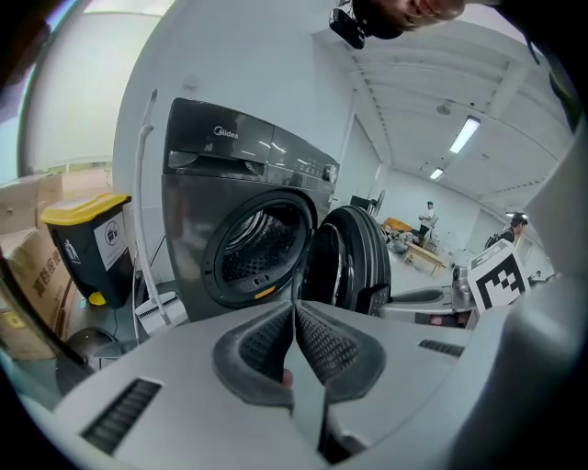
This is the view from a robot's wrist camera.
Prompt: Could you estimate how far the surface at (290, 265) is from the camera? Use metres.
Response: 0.667 metres

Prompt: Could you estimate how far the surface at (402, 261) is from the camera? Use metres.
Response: 2.775 metres

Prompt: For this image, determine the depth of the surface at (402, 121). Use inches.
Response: 79.0 inches

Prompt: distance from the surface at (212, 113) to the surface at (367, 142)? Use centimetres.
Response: 402.5 centimetres

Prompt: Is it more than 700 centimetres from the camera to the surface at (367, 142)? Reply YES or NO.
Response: NO

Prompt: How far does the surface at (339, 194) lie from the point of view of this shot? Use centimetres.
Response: 278.6 centimetres

